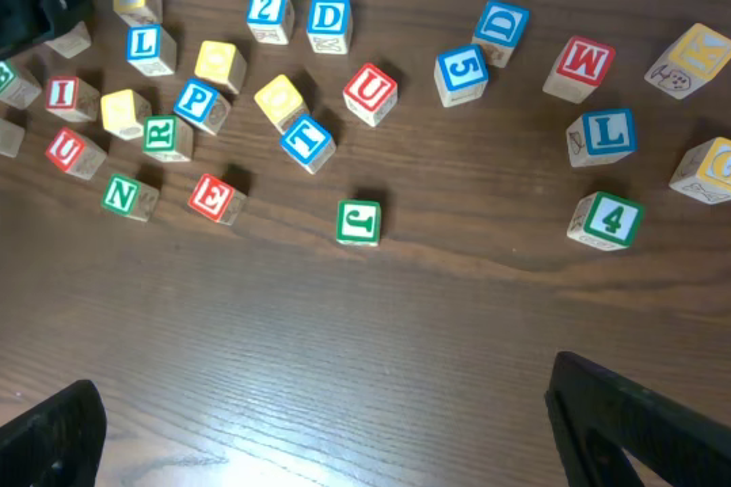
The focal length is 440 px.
**Compute the distance between the fingertips and the blue-lettered block at (x=201, y=107). [centimeters] Use a full sentence.**
The separation between the fingertips and the blue-lettered block at (x=201, y=107) measures 31 centimeters.

**In a straight line, how far is the cube at (x=711, y=175) from the fingertips in centimeters? Use a full sentence.**
Distance from the claw tips to the cube at (x=711, y=175) is estimated at 33 centimeters.

